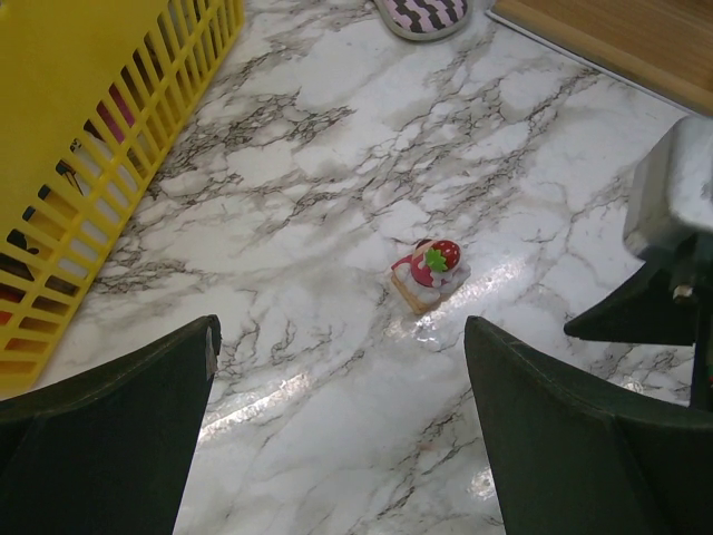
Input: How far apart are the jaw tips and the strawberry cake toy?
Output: 16.5 cm from the fingertips.
